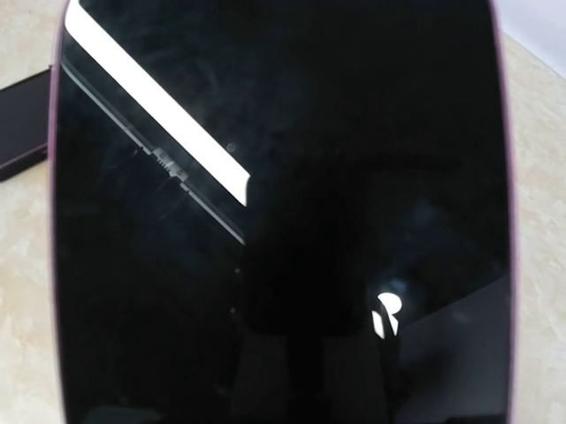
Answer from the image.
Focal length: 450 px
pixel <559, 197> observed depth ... 14.2 inches
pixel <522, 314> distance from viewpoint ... 11.4 inches
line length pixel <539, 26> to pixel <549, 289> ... 14.3 inches
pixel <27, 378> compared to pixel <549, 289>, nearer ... Pixel <27, 378>
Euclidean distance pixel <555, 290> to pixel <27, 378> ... 14.1 inches
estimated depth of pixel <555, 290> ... 12.1 inches
